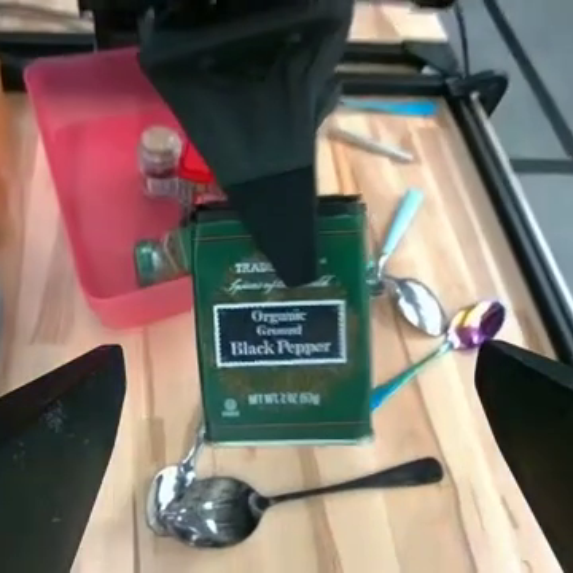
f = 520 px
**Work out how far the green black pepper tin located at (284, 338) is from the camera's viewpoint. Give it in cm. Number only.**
16.5

